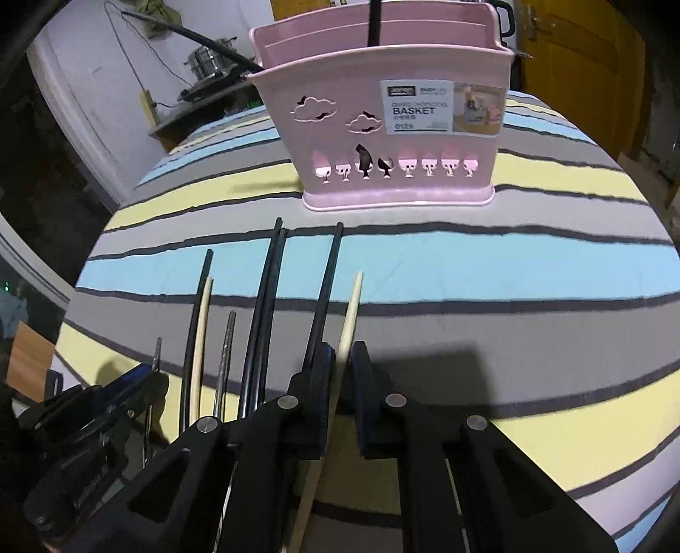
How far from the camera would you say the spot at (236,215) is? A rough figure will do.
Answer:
0.20 metres
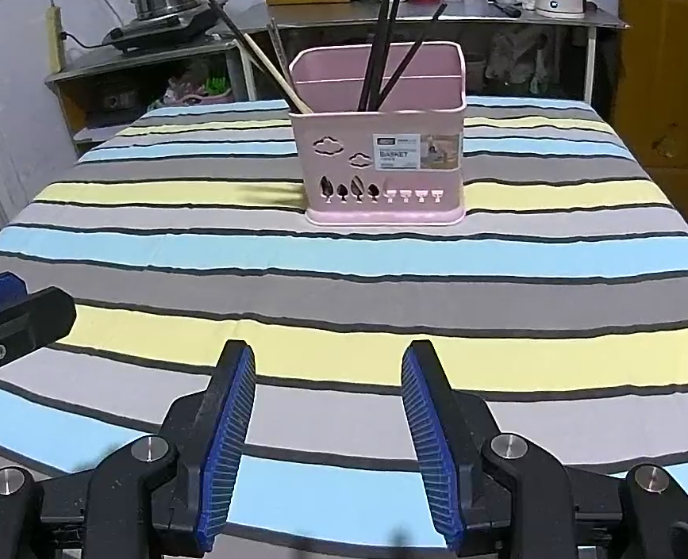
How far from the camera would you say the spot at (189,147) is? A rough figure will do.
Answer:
0.60 metres
